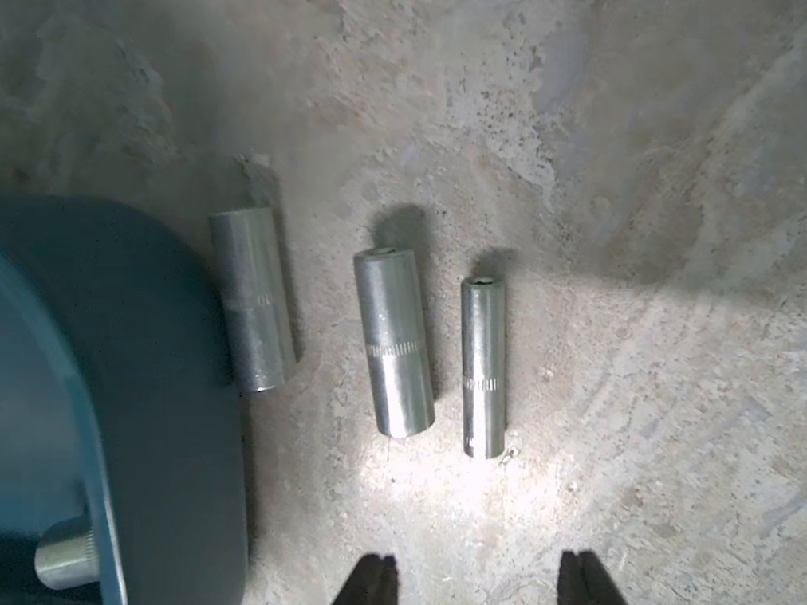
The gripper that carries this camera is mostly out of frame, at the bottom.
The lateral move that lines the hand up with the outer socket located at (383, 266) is 0.02 metres left.
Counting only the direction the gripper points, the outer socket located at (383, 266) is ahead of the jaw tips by 0.06 metres.
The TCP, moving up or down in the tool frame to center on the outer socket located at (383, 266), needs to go 0.03 metres up.
